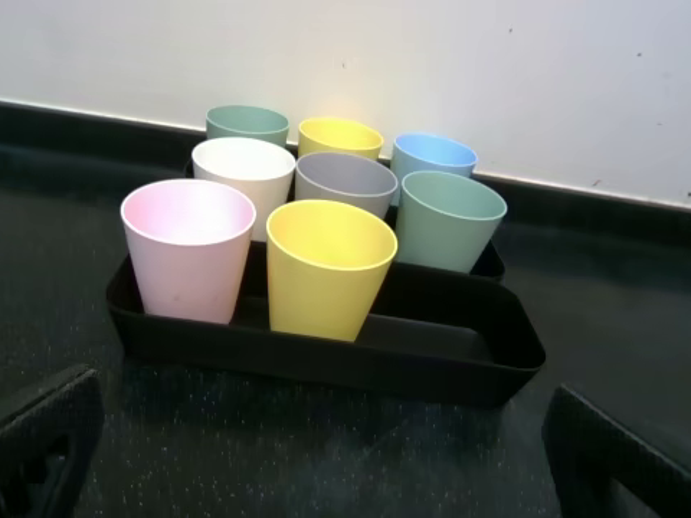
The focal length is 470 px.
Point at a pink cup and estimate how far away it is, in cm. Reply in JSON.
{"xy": [189, 216], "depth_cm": 30.1}
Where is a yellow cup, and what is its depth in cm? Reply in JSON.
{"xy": [333, 246], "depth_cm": 30.1}
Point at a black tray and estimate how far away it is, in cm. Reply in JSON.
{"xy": [451, 330], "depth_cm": 34.7}
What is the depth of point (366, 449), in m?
0.255
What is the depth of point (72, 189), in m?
0.441
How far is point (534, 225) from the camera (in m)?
0.491
